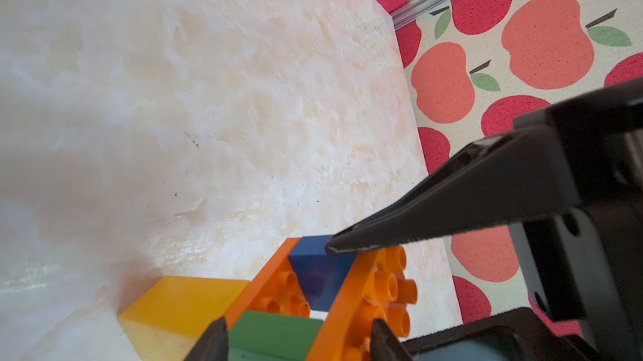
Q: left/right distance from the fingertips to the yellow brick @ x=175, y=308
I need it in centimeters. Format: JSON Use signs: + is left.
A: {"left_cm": 6.0}
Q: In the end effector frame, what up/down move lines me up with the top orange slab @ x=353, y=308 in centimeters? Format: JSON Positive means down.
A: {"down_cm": -0.7}
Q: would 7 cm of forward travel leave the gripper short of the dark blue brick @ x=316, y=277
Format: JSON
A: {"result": false}
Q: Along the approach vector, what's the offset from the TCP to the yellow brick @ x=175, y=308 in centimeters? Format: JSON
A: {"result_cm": 3.9}
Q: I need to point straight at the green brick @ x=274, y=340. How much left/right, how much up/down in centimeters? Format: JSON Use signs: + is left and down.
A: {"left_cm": 0.7, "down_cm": 0.2}
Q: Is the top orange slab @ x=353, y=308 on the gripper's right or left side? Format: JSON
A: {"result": "right"}
